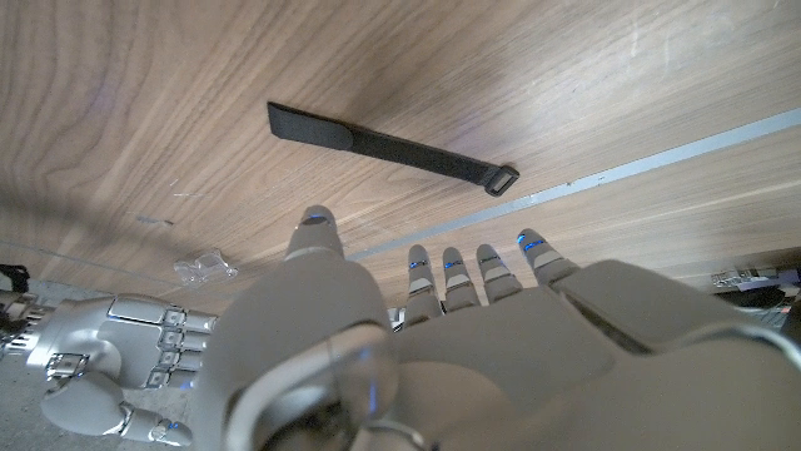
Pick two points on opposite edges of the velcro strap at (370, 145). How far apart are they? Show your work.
Actual span ≈ 19.8 cm
Endpoints: (269, 118), (512, 183)
Span in the image = √((512 - 269)² + (183 - 118)²) = 252 px
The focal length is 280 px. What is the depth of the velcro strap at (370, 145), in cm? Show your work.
Distance = focal length · actual span / span in the image = 280 · 19.8 / 252 = 22.0 cm
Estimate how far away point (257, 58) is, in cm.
16.4
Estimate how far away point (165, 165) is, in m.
0.25
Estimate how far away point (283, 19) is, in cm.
14.6
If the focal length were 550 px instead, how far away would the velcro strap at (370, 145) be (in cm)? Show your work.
Distance = focal length · actual span / span in the image = 550 · 19.8 / 252 = 43.2 cm
